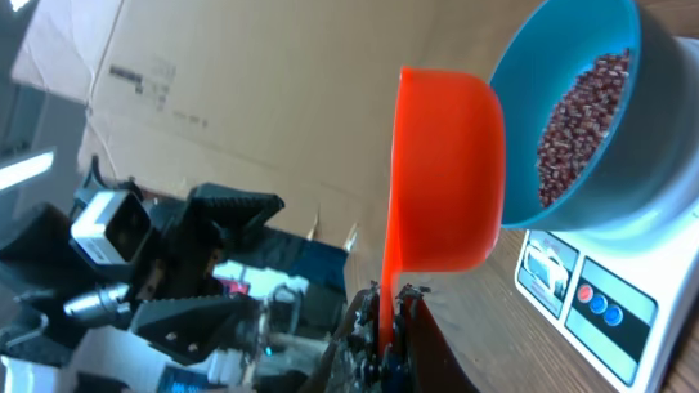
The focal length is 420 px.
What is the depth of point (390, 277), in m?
0.09
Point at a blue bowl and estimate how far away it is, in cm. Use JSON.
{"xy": [590, 23], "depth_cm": 29.6}
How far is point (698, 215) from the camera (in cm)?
22.9
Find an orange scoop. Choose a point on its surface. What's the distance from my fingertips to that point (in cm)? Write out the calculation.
Where the fingertips would meet: pixel (398, 312), depth: about 9.5 cm
Orange scoop: pixel (449, 135), depth: about 10.3 cm
Ahead = object depth - fingertip depth = 10.3 - 9.5 = 0.8 cm
Right of the fingertips: about 1.3 cm
Down from the fingertips: about -4.1 cm
Total distance = sqrt(ahead^2 + right^2 + down^2) = sqrt(0.8^2 + 1.3^2 + (-4.1)^2) = 4.4 cm
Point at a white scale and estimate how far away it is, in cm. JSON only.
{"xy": [641, 258], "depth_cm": 25.3}
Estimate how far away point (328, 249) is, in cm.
121.8
